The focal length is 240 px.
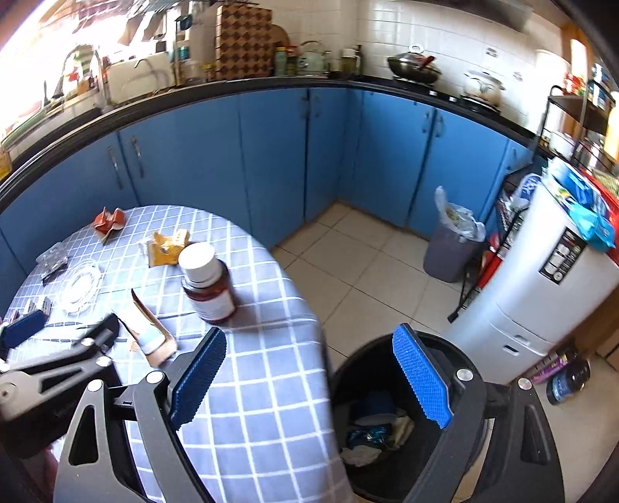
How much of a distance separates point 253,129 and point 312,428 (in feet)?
2.63

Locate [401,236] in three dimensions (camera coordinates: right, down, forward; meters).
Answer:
(0.531, -0.150, 1.288)

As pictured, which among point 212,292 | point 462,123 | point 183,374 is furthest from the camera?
point 462,123

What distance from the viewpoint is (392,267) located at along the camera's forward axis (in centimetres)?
111.6

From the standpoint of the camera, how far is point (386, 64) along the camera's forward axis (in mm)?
1130

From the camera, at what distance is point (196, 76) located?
28.84 inches

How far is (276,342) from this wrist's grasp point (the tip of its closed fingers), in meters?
0.08

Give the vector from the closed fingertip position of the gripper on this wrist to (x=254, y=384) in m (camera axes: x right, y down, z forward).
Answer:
(-0.044, 0.059, 0.038)

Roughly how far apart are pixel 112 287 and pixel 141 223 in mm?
131

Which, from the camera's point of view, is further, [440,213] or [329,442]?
[440,213]

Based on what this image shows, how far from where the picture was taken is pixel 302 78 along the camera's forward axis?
0.71 metres

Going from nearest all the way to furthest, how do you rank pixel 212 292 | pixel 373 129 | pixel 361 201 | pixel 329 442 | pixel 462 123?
pixel 329 442 → pixel 212 292 → pixel 462 123 → pixel 373 129 → pixel 361 201

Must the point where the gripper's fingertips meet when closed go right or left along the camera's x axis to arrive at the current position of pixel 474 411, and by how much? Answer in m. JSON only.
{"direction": "right", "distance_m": 0.048}

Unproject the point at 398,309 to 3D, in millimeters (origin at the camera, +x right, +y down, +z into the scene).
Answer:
(376, 195, 943)

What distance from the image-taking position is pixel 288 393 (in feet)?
0.54

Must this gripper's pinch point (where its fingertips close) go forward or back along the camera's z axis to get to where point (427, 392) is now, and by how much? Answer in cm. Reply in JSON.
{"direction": "back", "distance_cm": 5.9}

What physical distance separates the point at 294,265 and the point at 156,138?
0.79 meters

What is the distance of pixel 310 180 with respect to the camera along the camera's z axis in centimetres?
110.1

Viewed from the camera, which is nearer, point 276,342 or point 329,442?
point 329,442

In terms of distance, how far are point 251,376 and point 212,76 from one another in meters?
1.19

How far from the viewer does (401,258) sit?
3.811ft

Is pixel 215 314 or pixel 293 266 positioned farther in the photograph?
pixel 293 266

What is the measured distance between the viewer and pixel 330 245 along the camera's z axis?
1204 millimetres

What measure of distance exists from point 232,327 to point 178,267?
110mm

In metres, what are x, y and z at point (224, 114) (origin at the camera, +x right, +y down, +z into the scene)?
(-0.246, -0.434, 0.564)

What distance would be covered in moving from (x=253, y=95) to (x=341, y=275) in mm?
814

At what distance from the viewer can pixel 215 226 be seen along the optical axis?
11.92 inches
